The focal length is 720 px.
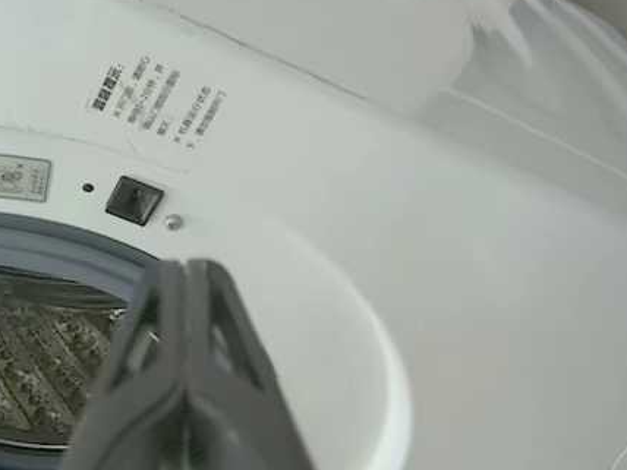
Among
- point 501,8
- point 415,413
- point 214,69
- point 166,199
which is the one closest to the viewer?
point 214,69

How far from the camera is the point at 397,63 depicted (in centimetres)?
36.1

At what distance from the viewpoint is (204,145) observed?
0.301 m

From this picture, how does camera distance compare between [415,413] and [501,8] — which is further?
[501,8]

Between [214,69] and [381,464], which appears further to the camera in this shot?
[381,464]

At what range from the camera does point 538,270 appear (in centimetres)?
37.5

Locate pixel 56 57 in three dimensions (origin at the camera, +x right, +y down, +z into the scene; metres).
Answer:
(-0.099, -0.069, 0.265)

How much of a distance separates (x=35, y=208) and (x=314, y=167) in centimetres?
13.8

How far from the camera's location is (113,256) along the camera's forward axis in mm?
361

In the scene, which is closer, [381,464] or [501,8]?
[381,464]

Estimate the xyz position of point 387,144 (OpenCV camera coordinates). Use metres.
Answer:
(0.030, -0.039, 0.314)

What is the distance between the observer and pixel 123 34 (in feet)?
0.866

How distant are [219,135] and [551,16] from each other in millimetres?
540

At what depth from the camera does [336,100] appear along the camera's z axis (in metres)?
0.299

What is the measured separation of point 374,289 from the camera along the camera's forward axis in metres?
0.368

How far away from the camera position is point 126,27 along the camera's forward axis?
0.263 m

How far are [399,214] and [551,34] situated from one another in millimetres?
394

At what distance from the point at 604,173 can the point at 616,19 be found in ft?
1.652

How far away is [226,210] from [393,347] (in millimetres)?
122

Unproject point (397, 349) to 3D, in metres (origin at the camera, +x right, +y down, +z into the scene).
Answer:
(0.043, 0.061, 0.399)

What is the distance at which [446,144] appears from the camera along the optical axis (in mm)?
323

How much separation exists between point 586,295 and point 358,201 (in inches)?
5.47

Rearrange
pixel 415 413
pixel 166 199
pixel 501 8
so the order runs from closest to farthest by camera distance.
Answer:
pixel 166 199, pixel 415 413, pixel 501 8
